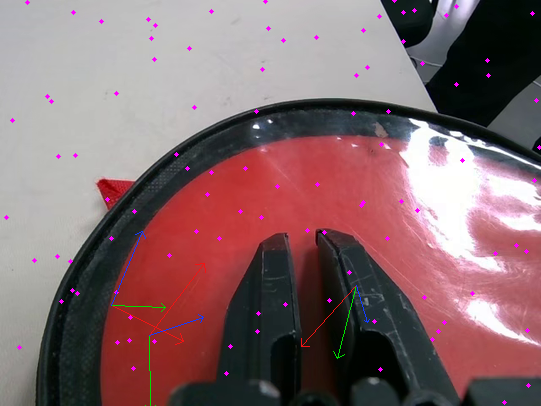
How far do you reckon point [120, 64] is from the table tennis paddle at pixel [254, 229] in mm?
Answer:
Straight line: 149 mm.
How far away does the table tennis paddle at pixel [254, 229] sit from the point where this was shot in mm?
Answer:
115 mm.
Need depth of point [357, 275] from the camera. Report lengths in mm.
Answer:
It's roughly 74 mm from the lens.
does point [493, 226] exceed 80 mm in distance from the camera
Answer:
Yes
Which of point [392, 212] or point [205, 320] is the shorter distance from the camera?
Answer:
The nearer one is point [205, 320].
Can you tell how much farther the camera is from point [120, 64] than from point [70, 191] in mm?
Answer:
61 mm, approximately.
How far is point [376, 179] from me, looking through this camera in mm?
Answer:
It's 128 mm away.
